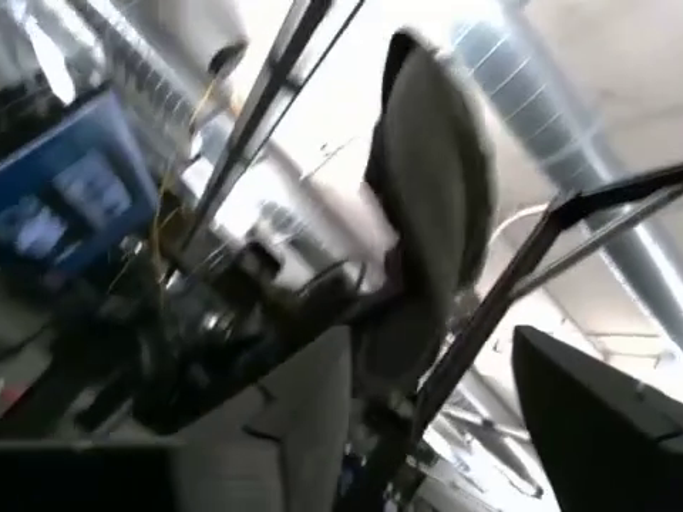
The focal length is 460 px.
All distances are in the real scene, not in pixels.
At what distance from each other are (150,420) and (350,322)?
19.6cm

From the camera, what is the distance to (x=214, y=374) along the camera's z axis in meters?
0.372

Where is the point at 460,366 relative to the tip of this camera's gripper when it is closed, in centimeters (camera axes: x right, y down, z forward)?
(16.5, 15.2, 59.6)

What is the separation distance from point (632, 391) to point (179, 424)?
360 mm

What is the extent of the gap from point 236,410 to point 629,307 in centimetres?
319.3

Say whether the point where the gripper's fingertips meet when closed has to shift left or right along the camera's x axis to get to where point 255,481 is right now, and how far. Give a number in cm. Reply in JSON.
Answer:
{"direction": "left", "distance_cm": 3.0}

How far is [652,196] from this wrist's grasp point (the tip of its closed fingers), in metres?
0.694

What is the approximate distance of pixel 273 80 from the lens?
84.14 inches

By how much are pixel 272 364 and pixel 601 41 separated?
1.810 metres

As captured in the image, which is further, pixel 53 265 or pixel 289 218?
pixel 289 218

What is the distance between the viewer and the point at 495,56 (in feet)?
5.104

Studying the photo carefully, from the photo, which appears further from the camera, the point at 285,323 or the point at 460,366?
the point at 460,366

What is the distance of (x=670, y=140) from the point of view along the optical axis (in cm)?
168.2

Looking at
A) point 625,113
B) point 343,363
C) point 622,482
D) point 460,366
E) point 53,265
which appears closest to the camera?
point 622,482

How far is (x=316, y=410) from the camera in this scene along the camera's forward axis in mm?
75

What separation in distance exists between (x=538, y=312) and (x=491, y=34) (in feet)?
7.769

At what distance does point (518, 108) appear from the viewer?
1.670 metres

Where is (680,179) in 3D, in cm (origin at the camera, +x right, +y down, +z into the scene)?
(46.8, -10.5, 59.0)

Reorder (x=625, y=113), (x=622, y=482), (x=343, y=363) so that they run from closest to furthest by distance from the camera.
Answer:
(x=622, y=482) < (x=343, y=363) < (x=625, y=113)

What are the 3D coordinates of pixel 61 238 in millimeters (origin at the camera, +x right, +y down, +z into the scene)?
(-704, -45, 1234)

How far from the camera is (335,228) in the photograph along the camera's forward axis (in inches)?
158.60

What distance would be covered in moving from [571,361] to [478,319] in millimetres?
680

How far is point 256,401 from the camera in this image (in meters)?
0.070

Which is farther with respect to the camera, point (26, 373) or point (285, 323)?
point (26, 373)

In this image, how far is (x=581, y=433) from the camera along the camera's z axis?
0.072 m

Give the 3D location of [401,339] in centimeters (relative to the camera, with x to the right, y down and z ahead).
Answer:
(3.5, 4.8, 26.5)

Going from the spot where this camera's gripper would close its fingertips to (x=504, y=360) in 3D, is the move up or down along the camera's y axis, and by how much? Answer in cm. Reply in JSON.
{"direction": "down", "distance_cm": 91.7}
